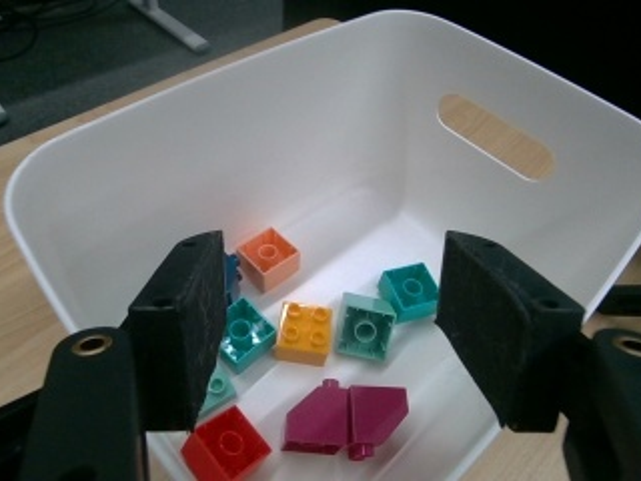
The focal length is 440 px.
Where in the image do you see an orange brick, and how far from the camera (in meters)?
[269, 257], 0.298 meters

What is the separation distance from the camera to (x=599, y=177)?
0.807 feet

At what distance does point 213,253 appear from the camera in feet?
0.310

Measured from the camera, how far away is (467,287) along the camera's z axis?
0.092m

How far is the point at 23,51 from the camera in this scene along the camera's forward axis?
1500mm

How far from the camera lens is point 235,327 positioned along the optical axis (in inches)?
10.18

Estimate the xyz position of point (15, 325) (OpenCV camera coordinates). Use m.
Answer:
(-0.196, 0.055, 0.264)

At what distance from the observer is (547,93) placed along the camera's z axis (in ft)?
0.809

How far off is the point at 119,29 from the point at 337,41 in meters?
1.792

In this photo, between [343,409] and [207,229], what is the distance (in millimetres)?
133

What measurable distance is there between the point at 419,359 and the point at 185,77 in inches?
14.20

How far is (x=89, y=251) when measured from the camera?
20.0 centimetres

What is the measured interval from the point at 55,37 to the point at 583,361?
2009 mm

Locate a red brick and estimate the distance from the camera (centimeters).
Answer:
(227, 445), 22.1 centimeters

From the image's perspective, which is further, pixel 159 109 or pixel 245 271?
pixel 245 271

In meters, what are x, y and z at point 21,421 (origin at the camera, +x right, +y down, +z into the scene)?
(-0.044, 0.026, 0.060)

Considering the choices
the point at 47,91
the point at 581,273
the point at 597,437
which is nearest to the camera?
the point at 597,437

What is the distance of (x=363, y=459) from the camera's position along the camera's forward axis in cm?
23.7

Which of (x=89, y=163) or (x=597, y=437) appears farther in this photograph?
(x=89, y=163)

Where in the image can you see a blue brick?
(233, 271)

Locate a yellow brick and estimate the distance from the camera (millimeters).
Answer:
[305,331], 264 millimeters
